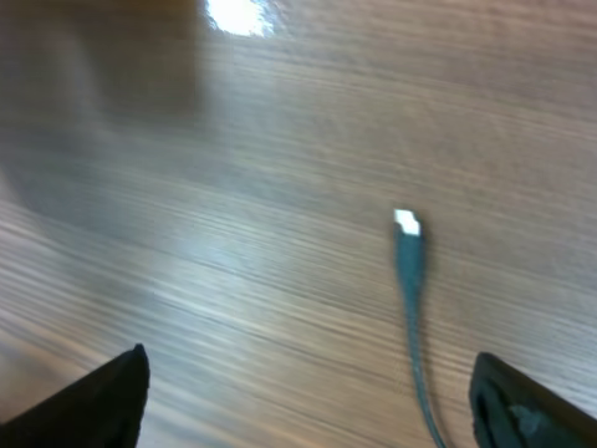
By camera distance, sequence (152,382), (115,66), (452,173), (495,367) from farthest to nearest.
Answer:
(152,382) → (115,66) → (452,173) → (495,367)

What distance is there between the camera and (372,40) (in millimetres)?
153

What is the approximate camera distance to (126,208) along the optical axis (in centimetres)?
22.5

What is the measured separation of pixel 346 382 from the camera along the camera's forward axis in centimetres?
21.4

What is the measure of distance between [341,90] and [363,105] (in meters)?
0.011

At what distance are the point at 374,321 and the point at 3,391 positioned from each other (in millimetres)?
335

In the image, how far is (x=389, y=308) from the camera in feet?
0.623

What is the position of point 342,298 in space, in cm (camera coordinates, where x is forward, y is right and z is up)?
(19.7, 2.2, -3.6)

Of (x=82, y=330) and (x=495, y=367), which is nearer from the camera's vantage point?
(x=495, y=367)

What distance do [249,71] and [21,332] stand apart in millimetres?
269

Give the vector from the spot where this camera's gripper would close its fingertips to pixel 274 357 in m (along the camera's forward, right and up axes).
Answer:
(0.130, -0.016, -0.040)

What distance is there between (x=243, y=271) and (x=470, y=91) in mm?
135

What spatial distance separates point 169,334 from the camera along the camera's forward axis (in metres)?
0.248

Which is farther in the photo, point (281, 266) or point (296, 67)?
point (281, 266)

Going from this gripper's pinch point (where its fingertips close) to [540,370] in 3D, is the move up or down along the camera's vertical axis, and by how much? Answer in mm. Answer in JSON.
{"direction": "down", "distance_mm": 31}

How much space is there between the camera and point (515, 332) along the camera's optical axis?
0.173m

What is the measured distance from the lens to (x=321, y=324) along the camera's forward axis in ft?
0.677

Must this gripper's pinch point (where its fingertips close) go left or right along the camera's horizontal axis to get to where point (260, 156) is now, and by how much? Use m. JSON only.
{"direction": "left", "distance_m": 0.020}

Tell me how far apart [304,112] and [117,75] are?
0.097 m

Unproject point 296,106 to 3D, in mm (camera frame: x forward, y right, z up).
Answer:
(172, -1, 50)

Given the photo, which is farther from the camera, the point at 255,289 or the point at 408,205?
the point at 255,289

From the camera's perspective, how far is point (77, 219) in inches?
9.47

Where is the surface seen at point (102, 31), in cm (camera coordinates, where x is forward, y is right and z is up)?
(19.2, -9.3, 9.1)

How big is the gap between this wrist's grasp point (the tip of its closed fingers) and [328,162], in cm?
10.2

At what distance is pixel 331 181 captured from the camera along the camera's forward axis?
17.8 cm

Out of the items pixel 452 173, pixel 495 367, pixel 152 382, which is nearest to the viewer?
pixel 495 367

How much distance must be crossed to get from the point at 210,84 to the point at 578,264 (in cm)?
17.1
